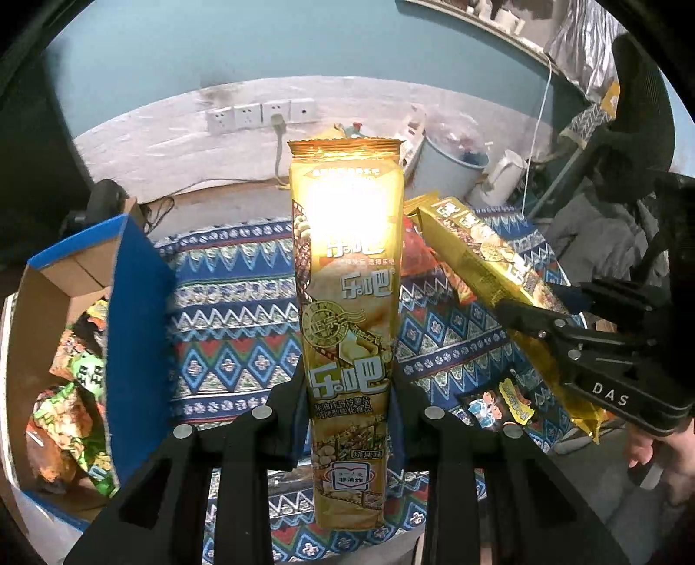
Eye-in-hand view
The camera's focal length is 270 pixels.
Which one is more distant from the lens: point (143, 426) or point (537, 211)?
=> point (537, 211)
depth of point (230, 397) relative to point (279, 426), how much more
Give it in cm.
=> 15.6
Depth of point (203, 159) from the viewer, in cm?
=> 70.2
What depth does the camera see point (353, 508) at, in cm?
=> 10.3
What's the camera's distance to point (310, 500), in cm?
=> 19.6
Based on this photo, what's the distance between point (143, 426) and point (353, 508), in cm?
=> 17.9
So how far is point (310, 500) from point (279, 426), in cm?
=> 19.7
